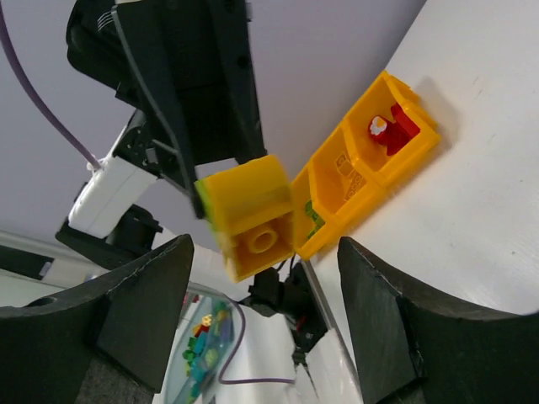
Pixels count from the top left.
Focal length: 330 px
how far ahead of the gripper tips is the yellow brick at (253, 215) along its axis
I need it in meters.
About 0.008 m
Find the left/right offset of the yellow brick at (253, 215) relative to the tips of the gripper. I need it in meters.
Left by 0.005 m
